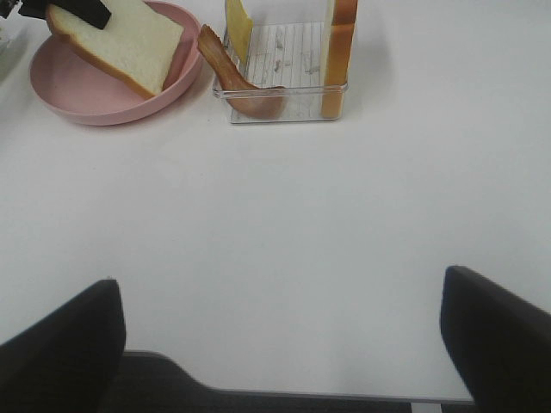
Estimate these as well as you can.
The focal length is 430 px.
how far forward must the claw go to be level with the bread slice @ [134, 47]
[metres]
Around 0.400 meters
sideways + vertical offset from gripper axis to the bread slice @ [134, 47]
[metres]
0.146 meters left and 0.049 meters up
